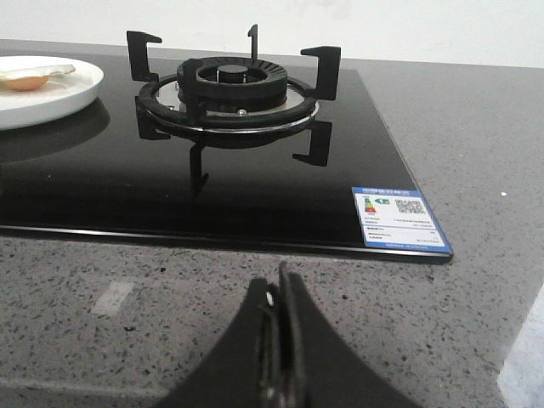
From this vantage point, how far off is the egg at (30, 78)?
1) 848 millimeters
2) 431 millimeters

2

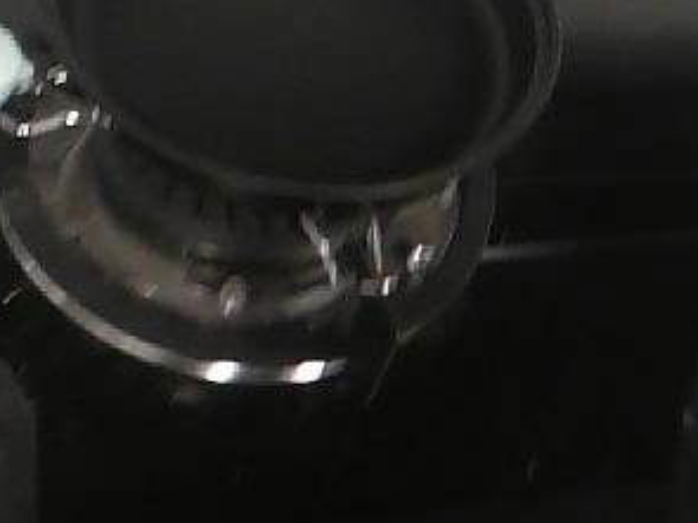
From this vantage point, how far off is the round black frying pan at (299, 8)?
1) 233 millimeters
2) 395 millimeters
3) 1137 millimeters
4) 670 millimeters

2

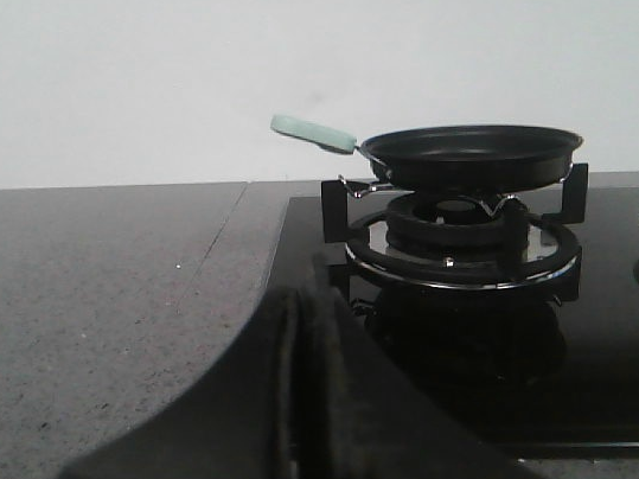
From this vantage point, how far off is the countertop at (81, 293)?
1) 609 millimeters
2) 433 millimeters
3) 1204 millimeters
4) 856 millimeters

2

